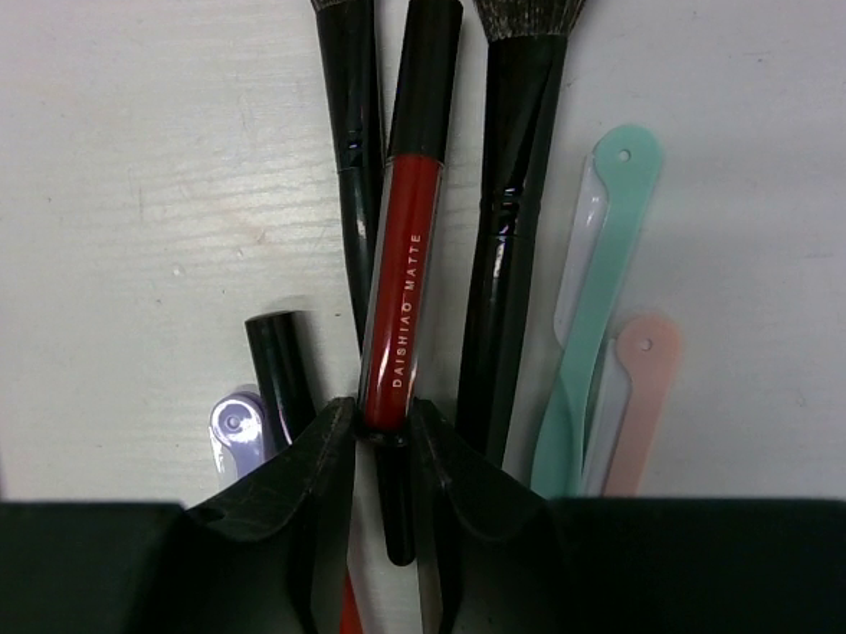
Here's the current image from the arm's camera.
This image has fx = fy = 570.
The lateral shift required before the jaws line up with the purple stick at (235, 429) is 4.0 cm to the left.
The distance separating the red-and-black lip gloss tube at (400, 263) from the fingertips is 4.1 cm.
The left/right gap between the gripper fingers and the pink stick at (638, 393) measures 6.4 cm to the right.
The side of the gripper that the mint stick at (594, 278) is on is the right.
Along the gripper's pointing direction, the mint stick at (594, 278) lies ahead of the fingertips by 1.9 cm.
